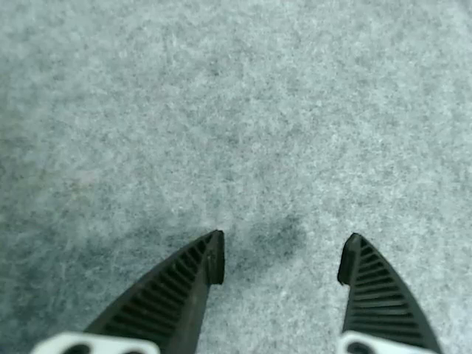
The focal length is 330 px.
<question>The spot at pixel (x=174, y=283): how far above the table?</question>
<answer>The spot at pixel (x=174, y=283) is 0.043 m above the table.</answer>
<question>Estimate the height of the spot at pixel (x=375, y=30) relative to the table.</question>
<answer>Relative to the table, the height of the spot at pixel (x=375, y=30) is 0.000 m.</answer>
